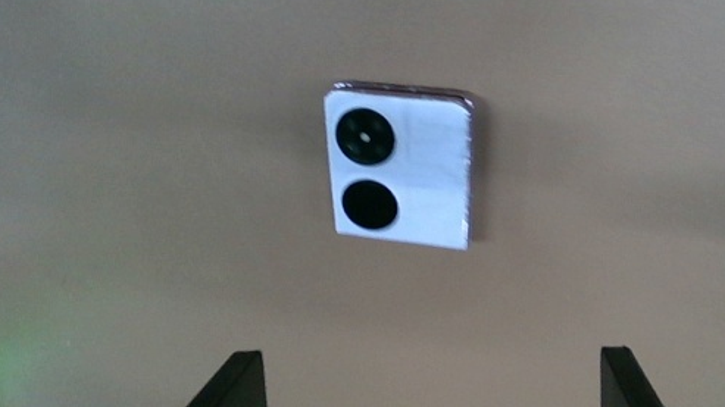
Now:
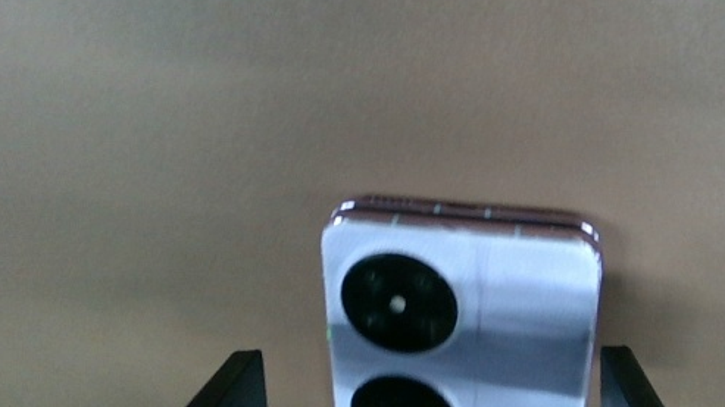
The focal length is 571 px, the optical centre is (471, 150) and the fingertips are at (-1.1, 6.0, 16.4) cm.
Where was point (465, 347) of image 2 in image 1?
[400, 161]
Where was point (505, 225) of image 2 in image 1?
[420, 95]
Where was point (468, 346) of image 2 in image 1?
[402, 160]
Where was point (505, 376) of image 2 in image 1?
[422, 178]
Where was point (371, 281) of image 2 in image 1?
[350, 124]
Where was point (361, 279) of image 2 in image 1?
[345, 123]
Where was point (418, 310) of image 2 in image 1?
[375, 141]
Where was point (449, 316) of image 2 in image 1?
[392, 144]
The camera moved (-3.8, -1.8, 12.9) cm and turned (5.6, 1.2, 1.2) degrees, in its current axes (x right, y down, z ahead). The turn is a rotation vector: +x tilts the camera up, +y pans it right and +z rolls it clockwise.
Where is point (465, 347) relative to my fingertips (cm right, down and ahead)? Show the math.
Match in image 1: (400, 161)
Lens distortion: small
Without the rotation = (400, 161) rotated by (-5.6, -1.2, -1.2) degrees = (388, 219)
Parallax in y = 219 − 347 = -128 px
Pixels from centre = 219 − 150 = 69 px
Depth = (focal length × move down − pixels from centre × move ahead) ÷ parallax = (571 × (-1.8) − 69 × 12.9) ÷ (-128) = (-1027.8 − 890.1) ÷ (-128) = -1917.9 ÷ (-128) = 15.0 cm
Right of the camera = (x − centre x) × depth ÷ focal length = (465 − 471) × 15.0 ÷ 571 = -0.2 cm
Down from the camera = (y − centre y) × depth ÷ focal length = (347 − 150) × 15.0 ÷ 571 = 5.2 cm
From the fingertips = (right, down, depth) − fingertips = (-0.2, 5.2, 15.0) − (-1.1, 6.0, 16.4) = (0.9, -0.8, -1.4) cm
Between the fingers? yes
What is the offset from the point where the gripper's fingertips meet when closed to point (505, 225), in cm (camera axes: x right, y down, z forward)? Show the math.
Match in image 1: (420, 95)
Lens distortion: small
Without the rotation = (420, 95) rotated by (-5.6, -1.2, -1.2) degrees = (408, 152)
Parallax in x = 408 − 505 = -97 px
Pixels from centre = 408 − 471 = -63 px
Depth = (focal length × move right − pixels from centre × move ahead) ÷ parallax = (571 × (-3.8) − (-63) × 12.9) ÷ (-97) = (-2169.8 − (-812.7)) ÷ (-97) = -1357.1 ÷ (-97) = 14.0 cm
Right of the camera = (x − centre x) × depth ÷ focal length = (505 − 471) × 14.0 ÷ 571 = 0.8 cm
Down from the camera = (y − centre y) × depth ÷ focal length = (225 − 150) × 14.0 ÷ 571 = 1.8 cm
From the fingertips = (right, down, depth) − fingertips = (0.8, 1.8, 14.0) − (-1.1, 6.0, 16.4) = (1.9, -4.2, -2.4) cm
Between the fingers? no
